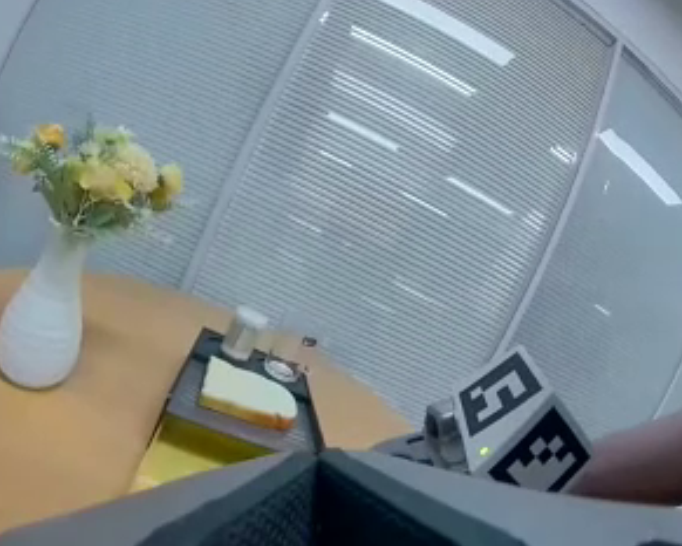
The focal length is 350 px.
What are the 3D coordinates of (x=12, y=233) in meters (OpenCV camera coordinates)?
(-1.261, -0.153, 1.037)

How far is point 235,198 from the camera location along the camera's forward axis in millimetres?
1111

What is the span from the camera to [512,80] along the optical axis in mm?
1150

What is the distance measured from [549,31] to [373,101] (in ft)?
2.655

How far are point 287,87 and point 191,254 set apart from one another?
0.646 meters

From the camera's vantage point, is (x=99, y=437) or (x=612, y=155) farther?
(x=612, y=155)

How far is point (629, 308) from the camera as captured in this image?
1310mm

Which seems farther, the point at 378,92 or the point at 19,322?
the point at 378,92

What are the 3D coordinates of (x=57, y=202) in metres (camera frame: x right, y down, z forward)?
(-0.309, -0.077, 0.314)

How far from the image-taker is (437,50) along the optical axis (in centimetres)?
111.1

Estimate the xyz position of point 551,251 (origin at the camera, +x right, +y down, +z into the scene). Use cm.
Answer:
(78.1, -7.6, 122.4)

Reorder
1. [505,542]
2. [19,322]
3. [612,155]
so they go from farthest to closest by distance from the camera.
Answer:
1. [612,155]
2. [19,322]
3. [505,542]

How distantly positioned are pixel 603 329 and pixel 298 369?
1.364 m

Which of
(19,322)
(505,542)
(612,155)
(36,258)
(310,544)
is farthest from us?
(612,155)

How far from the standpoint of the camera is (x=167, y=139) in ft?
3.487

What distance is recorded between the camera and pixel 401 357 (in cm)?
124.0

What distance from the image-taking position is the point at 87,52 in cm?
97.8

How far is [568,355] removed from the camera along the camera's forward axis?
1.296m

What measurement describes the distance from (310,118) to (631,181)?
4.328 feet

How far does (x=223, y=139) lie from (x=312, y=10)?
0.551 metres

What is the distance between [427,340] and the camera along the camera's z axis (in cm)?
123.9

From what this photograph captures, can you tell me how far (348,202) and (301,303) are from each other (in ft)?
1.222

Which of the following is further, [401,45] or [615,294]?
[615,294]
